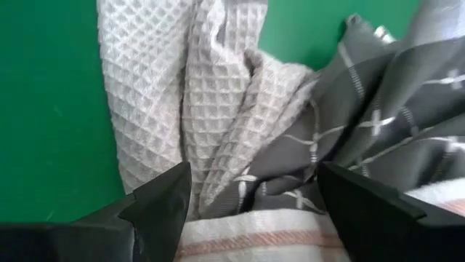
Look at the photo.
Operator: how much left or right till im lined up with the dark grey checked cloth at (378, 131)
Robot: Roughly 2.1 inches right for the dark grey checked cloth at (378, 131).
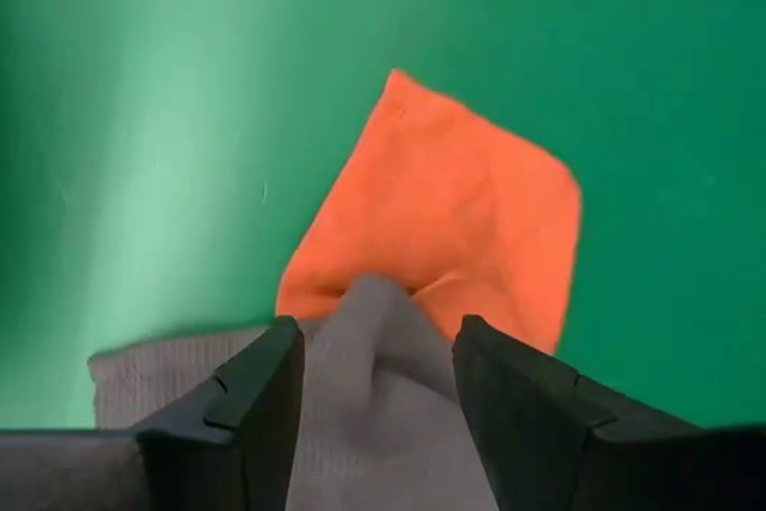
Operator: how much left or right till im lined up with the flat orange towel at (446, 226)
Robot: Roughly 1.8 inches right for the flat orange towel at (446, 226).
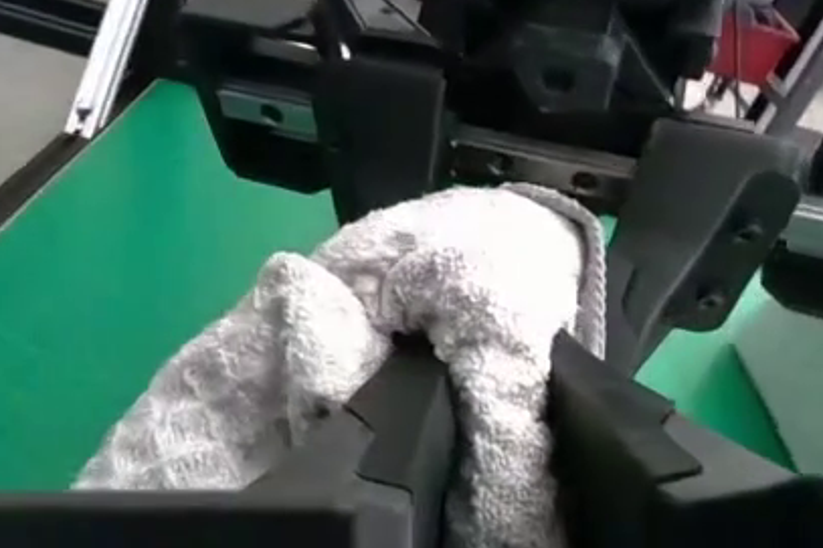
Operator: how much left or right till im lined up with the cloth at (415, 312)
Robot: Roughly 0.5 inches left for the cloth at (415, 312).
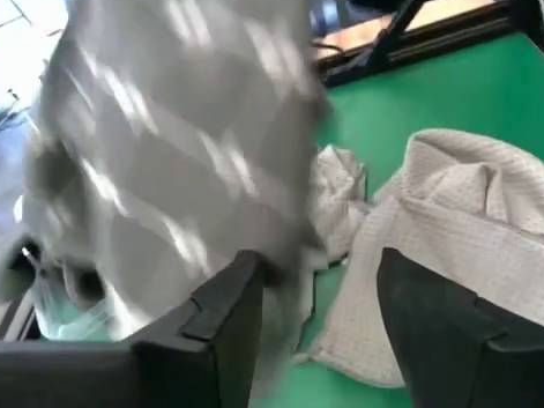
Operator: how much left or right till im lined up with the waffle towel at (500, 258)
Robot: Roughly 6.7 inches right for the waffle towel at (500, 258).
